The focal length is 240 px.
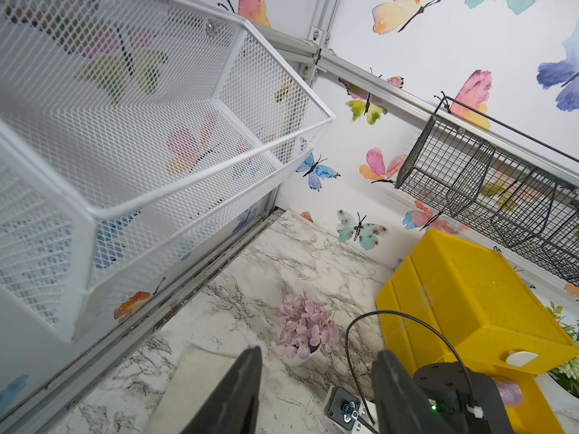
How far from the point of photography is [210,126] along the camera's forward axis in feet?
1.00

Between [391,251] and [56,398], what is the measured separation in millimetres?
677

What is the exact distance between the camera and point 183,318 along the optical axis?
1.378ft

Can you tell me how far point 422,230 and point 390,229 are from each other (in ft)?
0.26

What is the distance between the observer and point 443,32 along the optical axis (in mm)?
425

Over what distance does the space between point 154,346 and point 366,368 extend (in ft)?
1.17

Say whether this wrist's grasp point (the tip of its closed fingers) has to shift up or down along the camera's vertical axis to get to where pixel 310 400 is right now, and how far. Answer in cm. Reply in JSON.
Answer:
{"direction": "down", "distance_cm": 21.9}

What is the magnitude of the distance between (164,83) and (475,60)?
0.51 m

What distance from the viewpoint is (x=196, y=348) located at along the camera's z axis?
1.259 feet

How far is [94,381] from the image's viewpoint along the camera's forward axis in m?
0.34

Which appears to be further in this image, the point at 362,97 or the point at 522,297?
the point at 362,97

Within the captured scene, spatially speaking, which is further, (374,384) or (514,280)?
(514,280)

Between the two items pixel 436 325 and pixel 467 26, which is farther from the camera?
pixel 467 26

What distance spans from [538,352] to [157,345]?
557mm

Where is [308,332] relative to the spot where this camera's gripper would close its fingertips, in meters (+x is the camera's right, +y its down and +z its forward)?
(0.019, 0.107, 0.258)

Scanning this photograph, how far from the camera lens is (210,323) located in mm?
425

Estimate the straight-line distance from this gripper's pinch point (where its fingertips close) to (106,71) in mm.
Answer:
247

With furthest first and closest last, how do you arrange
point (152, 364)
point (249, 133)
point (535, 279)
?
1. point (535, 279)
2. point (152, 364)
3. point (249, 133)

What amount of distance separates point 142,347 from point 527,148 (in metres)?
0.73

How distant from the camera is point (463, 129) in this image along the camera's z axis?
44.3 cm

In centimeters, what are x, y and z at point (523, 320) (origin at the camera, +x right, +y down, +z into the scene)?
(34.2, 14.1, 31.8)

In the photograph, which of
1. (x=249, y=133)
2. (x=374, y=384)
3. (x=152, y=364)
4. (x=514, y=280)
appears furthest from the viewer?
(x=514, y=280)

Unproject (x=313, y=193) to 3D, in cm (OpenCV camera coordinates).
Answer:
(7.3, -6.3, 69.3)

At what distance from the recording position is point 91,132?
21.3 cm

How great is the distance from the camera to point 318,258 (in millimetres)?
628

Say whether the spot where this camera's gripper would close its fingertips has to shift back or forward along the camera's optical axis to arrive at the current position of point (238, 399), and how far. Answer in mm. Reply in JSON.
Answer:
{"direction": "back", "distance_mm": 23}

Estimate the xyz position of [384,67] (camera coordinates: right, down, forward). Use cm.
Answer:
(19.6, -28.5, 48.3)
